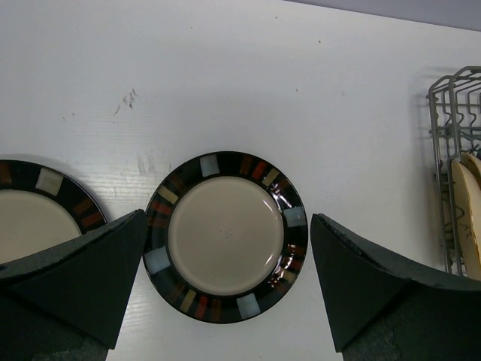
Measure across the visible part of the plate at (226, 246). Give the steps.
True size ≈ 22.0 cm
Opposite edges: (220, 322), (232, 152)
Apparent size = √((232 - 220)² + (322 - 152)²) = 170 px
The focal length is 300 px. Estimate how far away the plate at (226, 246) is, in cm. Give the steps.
Distance = focal length × true size / apparent size = 300 × 22.0 / 170 = 38.8 cm
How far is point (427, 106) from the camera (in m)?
0.52
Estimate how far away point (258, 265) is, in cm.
40.7
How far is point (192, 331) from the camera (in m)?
0.39
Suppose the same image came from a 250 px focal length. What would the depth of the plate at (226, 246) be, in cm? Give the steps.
Distance = focal length × true size / apparent size = 250 × 22.0 / 170 = 32.4 cm
